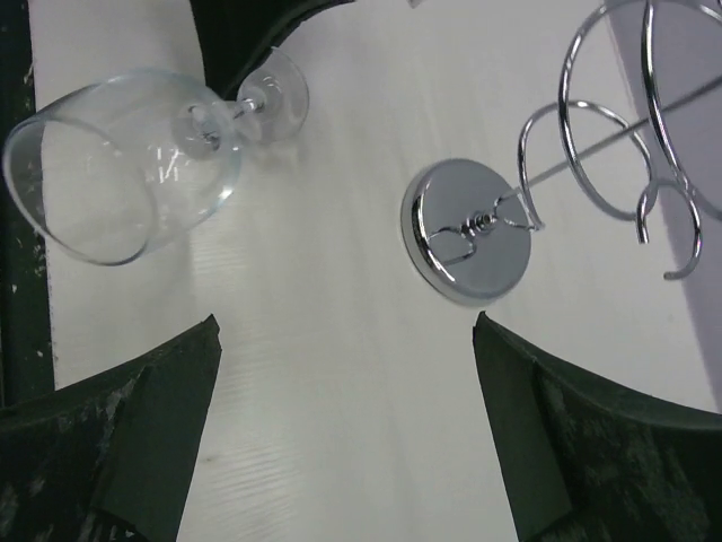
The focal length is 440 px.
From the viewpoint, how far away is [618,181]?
574mm

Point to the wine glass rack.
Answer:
(468,243)

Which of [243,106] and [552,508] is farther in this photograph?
[243,106]

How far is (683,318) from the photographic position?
0.573m

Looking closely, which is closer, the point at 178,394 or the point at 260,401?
the point at 178,394

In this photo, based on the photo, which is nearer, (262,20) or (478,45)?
(262,20)

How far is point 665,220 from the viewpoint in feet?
1.975

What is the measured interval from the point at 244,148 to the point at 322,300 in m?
0.142

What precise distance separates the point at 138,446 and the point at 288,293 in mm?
262

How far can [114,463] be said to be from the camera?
0.086 m

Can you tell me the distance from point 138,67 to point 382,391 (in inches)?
12.79

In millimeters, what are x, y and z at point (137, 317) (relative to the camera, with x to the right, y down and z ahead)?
(-158, 31, 307)

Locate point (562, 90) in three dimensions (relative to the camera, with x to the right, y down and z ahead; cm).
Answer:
(11.3, -10.4, 24.9)

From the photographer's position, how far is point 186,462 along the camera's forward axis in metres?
0.120

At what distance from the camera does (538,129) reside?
1.730 ft

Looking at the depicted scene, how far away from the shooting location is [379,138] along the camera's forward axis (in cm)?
42.5

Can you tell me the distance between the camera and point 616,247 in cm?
54.4

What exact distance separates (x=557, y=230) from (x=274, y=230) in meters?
0.327
